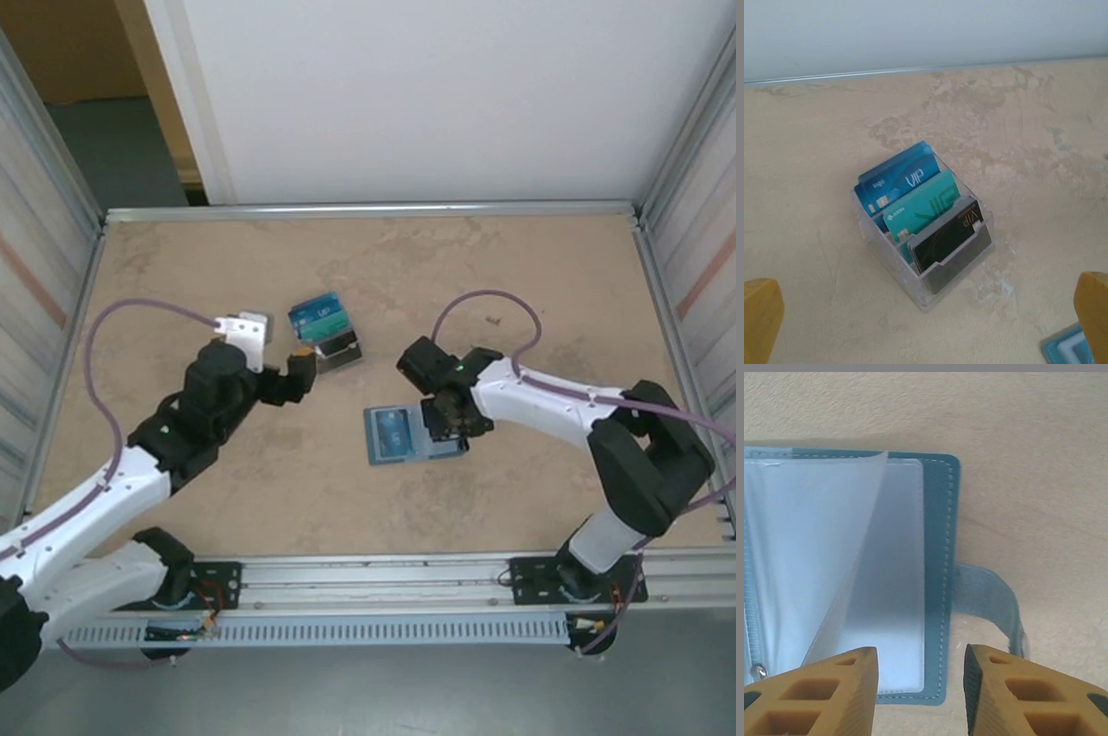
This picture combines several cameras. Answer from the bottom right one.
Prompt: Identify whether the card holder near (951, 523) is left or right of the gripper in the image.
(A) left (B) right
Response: B

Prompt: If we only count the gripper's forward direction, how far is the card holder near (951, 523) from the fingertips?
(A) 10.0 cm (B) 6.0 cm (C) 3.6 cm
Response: C

